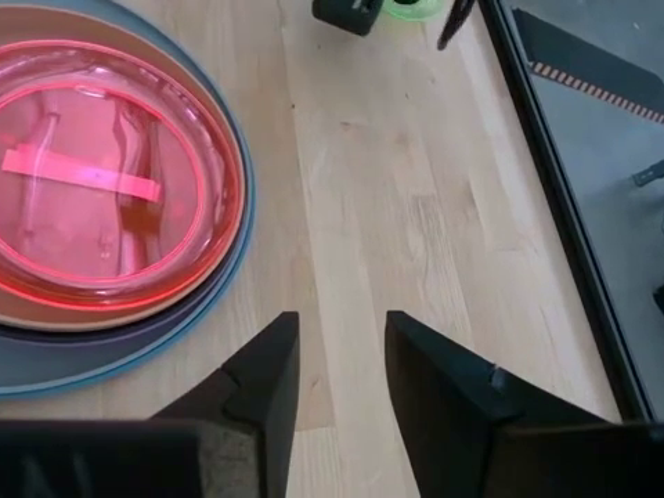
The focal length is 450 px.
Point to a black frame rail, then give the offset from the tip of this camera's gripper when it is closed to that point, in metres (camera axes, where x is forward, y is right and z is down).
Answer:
[558,208], offset (0.385, 0.237, -0.063)

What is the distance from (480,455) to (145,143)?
0.254 m

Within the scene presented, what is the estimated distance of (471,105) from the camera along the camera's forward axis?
50.2 cm

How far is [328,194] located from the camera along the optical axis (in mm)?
362

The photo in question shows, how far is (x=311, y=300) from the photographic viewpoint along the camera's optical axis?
319mm

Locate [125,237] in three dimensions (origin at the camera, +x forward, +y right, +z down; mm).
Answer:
(237, -113, -6)

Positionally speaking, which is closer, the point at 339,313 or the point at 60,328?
the point at 60,328

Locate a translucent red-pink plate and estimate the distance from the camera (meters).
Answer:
(74, 174), 0.232 meters

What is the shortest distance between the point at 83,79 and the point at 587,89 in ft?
10.767

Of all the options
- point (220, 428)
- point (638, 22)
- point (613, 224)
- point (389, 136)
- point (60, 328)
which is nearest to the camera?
point (220, 428)

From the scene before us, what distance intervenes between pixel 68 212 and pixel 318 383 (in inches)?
7.30

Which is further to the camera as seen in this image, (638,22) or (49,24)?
(638,22)

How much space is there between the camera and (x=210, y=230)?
0.859ft

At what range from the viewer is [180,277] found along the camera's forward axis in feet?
0.792

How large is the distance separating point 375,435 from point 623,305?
95.59 inches

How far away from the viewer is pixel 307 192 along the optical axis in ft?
1.158

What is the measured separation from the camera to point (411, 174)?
1.366ft

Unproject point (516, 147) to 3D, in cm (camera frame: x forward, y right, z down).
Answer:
(51.3, 20.3, -11.2)

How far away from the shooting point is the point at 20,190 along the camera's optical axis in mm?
213
